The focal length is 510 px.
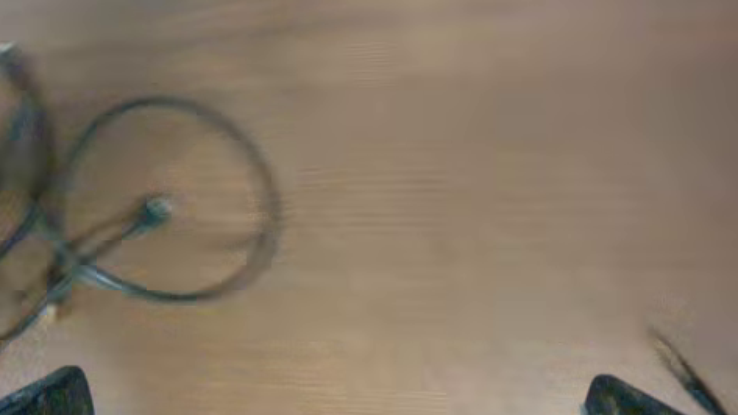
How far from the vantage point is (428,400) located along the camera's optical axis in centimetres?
30.7

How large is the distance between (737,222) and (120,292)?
1.291 feet

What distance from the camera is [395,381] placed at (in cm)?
31.2

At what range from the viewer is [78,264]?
0.357 m

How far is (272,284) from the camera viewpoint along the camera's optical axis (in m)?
0.333

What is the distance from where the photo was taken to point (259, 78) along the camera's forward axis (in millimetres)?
359

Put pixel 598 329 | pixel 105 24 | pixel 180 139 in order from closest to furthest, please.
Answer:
1. pixel 598 329
2. pixel 180 139
3. pixel 105 24

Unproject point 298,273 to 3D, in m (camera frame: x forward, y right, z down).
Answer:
(0.332, -0.047, 0.044)

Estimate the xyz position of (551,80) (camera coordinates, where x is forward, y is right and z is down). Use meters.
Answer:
(0.329, 0.115, -0.080)

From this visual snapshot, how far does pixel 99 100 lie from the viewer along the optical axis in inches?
14.85

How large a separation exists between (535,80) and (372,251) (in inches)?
5.96

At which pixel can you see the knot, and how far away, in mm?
(58, 261), 360 mm

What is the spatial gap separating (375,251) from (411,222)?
3.0 centimetres

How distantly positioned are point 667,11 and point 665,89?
51 mm

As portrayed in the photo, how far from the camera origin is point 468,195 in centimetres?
32.4

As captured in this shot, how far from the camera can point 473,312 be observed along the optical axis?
312mm

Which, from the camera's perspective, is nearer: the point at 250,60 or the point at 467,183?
the point at 467,183
